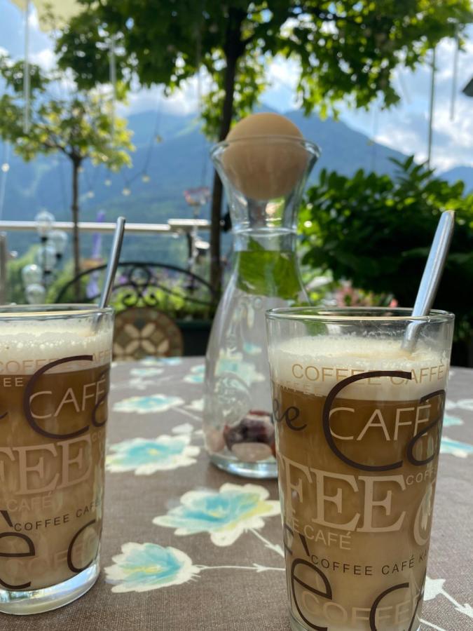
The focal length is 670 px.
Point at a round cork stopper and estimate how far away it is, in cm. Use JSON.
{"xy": [265, 155], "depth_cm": 48.7}
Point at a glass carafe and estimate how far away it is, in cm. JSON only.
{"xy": [251, 296], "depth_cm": 52.0}
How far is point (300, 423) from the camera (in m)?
0.33
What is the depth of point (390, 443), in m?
0.32
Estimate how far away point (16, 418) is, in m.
0.34
